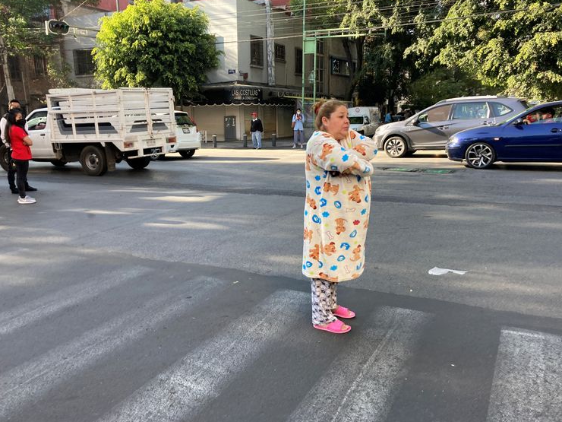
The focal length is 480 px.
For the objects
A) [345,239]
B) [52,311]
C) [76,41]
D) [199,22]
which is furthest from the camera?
[76,41]

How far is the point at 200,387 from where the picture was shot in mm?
2859

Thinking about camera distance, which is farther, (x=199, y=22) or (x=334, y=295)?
(x=199, y=22)

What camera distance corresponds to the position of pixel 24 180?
8.86 meters

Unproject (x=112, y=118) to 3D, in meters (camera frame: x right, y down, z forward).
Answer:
(-4.03, -2.22, 11.50)

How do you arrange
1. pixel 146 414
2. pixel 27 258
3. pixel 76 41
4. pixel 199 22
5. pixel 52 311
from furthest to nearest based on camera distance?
pixel 76 41, pixel 199 22, pixel 27 258, pixel 52 311, pixel 146 414

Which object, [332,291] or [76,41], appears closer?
[332,291]

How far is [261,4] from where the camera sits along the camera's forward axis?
30.2 metres

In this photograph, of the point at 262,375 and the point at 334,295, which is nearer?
the point at 262,375

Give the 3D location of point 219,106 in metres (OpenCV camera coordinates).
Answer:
(-3.77, -6.34, 29.27)

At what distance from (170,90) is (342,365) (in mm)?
11461

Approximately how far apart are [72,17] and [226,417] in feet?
119

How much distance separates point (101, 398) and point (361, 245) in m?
1.93

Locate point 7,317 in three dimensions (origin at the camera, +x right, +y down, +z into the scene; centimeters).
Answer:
(-221, 86, 389)

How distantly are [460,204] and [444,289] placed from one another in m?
3.86

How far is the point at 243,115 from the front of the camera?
2891cm

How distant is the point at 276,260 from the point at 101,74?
2558 cm

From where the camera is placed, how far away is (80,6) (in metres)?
33.7

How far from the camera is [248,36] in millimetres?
28600

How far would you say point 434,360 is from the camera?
311 centimetres

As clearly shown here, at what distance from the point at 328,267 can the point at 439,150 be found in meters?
12.6

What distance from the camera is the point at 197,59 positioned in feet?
88.6

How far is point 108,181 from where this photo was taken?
11.3 metres
